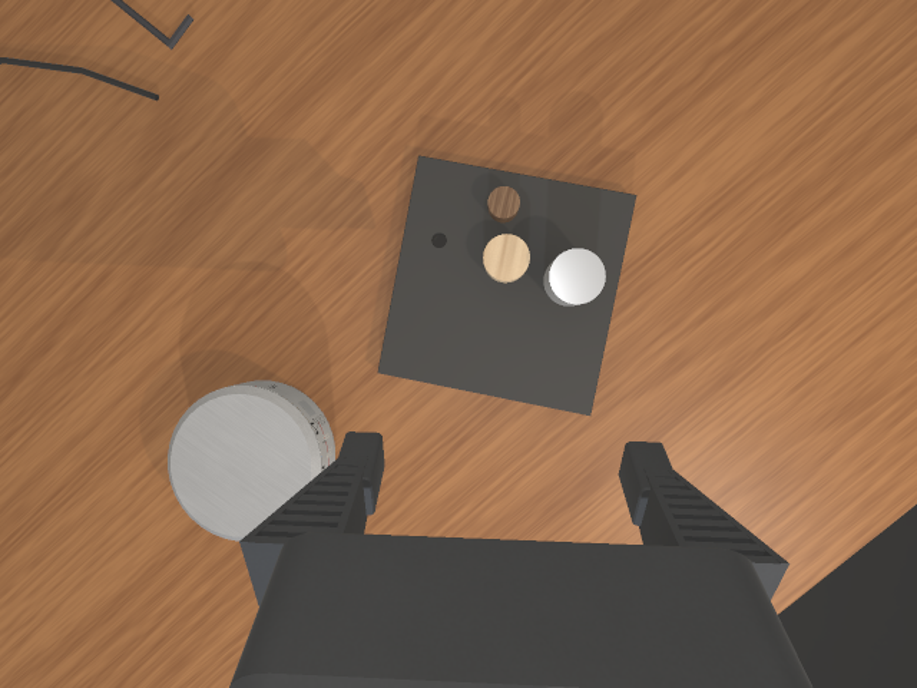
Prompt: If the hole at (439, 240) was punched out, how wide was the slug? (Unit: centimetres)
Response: About 0.9 cm

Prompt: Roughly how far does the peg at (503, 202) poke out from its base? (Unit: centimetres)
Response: About 1.3 cm

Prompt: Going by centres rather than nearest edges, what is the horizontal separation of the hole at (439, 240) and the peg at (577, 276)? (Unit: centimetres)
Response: About 7.5 cm

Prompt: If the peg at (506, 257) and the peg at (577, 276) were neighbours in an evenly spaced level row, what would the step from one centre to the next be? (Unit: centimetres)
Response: About 3.6 cm

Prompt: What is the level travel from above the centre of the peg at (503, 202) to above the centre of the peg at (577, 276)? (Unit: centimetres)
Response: About 5.4 cm

